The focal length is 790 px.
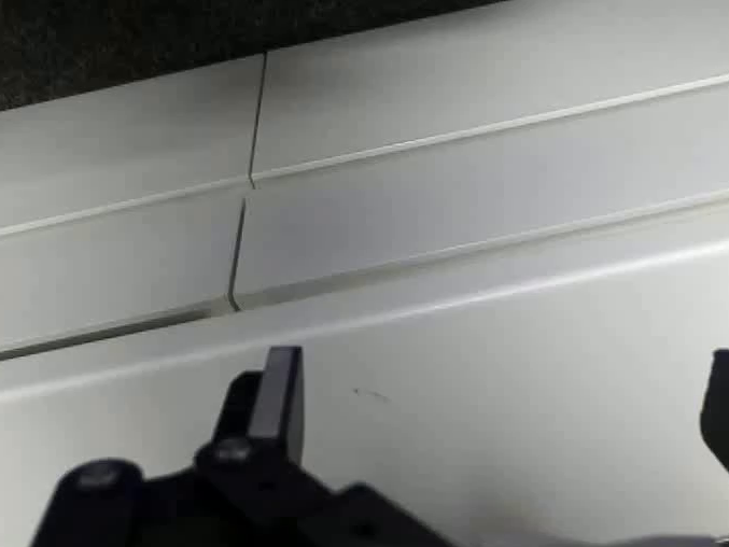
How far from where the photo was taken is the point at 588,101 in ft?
1.559

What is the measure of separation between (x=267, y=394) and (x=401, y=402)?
0.706ft

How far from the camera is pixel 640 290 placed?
33.1 centimetres

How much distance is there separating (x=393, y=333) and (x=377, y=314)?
1.0 cm

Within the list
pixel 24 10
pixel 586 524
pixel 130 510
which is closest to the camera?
pixel 130 510

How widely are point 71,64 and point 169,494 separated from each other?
0.856m

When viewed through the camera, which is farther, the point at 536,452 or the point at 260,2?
the point at 260,2

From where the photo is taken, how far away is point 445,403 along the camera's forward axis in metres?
0.343

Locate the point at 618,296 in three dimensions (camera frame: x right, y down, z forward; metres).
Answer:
(0.107, 0.010, 0.331)

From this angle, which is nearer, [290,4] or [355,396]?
[355,396]

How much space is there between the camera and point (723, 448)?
154 mm

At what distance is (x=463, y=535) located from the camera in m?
0.382

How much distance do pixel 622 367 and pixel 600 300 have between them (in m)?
0.036

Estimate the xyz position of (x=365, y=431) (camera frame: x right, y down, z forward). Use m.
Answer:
(0.000, 0.070, 0.348)

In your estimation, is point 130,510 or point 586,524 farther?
point 586,524

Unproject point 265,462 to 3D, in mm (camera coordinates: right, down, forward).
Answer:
(-14, 27, 113)

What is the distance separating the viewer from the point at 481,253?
341mm

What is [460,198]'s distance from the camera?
392 mm

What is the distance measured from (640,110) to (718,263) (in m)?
0.146

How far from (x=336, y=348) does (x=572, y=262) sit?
0.105m

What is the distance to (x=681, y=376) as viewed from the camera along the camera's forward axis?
1.152 ft

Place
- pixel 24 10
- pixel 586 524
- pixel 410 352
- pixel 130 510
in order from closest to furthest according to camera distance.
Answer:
1. pixel 130 510
2. pixel 410 352
3. pixel 586 524
4. pixel 24 10

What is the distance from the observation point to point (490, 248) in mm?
344
